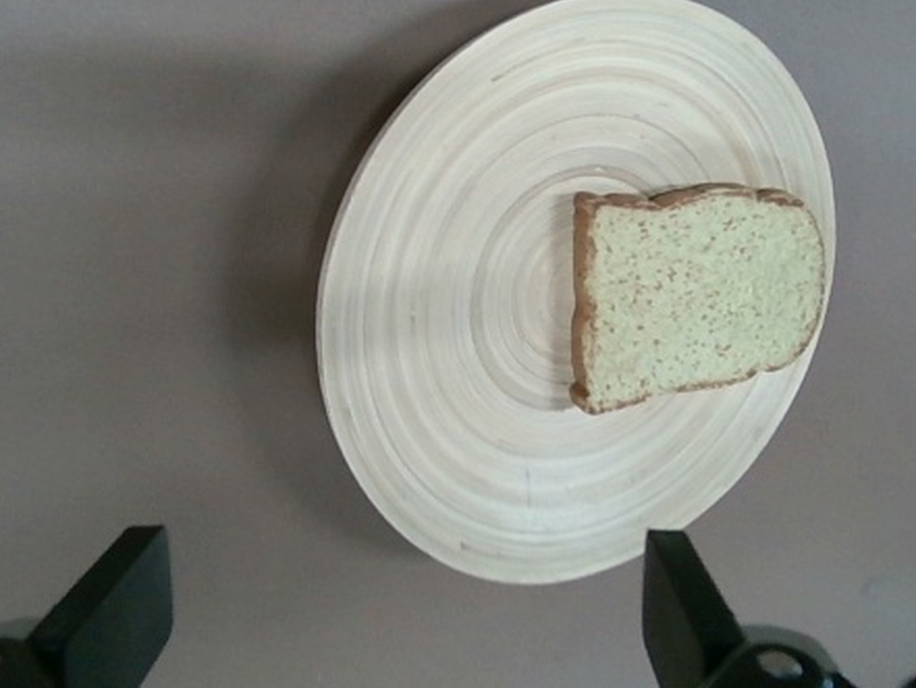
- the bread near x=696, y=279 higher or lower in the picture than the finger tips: Higher
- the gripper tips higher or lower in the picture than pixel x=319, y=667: Higher
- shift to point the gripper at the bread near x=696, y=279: Right by 13.9 cm, up by 3.5 cm
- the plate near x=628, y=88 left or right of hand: Right
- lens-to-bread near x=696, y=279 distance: 43.3 cm
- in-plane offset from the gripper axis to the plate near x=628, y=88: Right by 9.4 cm, up by 13.2 cm
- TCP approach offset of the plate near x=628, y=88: 24.7 cm
